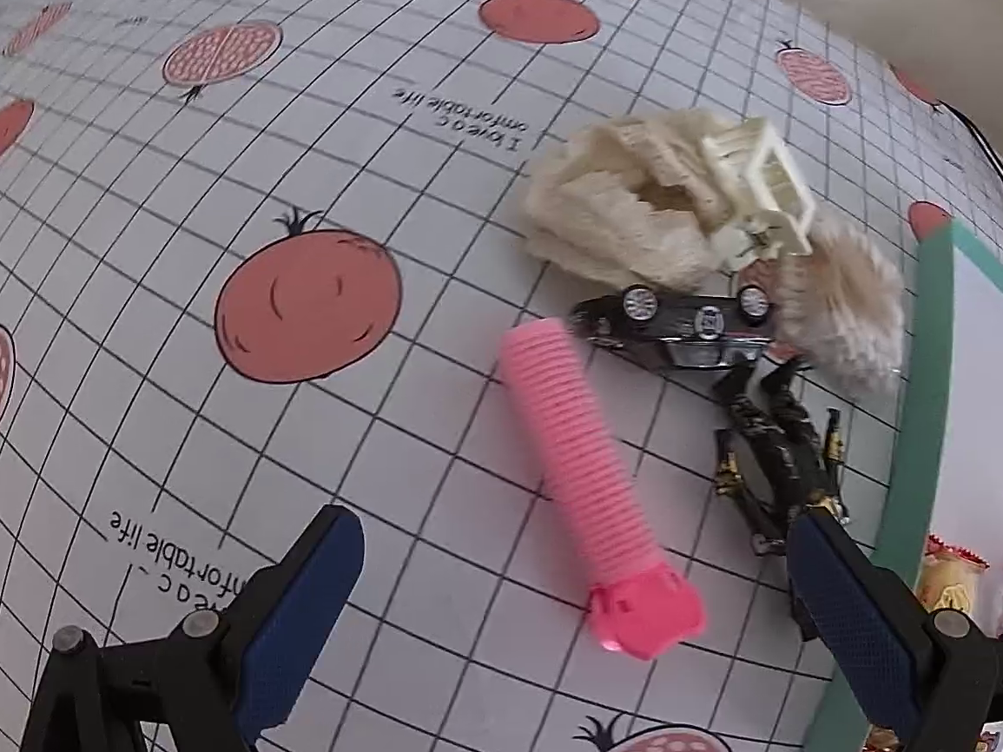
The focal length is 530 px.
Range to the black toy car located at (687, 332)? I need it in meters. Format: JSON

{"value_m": 0.173}

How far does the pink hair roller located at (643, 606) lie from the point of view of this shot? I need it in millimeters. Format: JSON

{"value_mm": 138}

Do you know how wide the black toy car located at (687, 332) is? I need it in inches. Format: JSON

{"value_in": 0.9}

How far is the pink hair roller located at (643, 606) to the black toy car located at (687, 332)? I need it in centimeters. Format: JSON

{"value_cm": 8.8}

